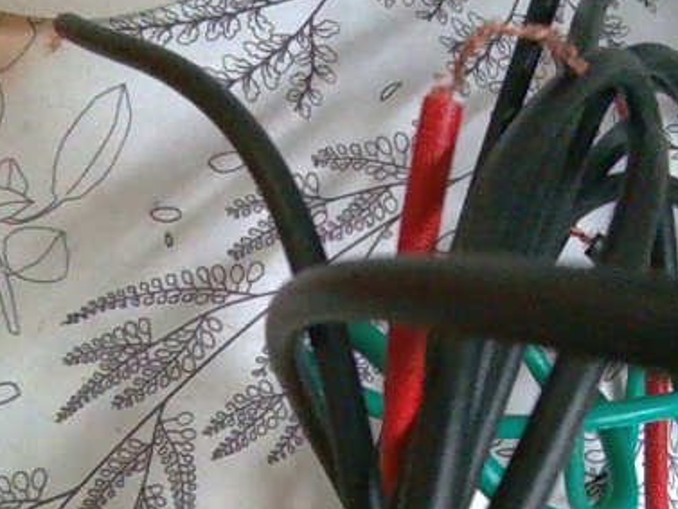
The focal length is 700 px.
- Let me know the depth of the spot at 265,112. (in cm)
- 11.5 cm
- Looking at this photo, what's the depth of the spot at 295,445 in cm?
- 10.1 cm
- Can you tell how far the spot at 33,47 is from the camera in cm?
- 11.3 cm
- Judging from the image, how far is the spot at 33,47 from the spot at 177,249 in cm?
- 3.9 cm
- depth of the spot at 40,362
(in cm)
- 10.0 cm
